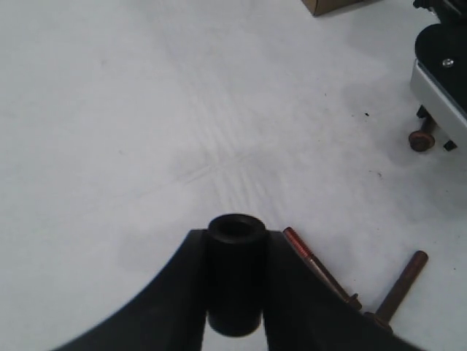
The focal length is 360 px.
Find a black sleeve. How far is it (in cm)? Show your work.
Location: (236, 285)
Endpoints: (230, 336), (240, 213)
Size in the image = √((240 − 230)² + (336 − 213)²) = 123 px
True size ≈ 3.8 cm
Distance from the camera = focal length × true size ÷ size in the image = 360 × 3.8 ÷ 123 = 11.1 cm
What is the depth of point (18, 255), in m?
0.279
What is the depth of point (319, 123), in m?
0.332
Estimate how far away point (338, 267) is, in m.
0.272
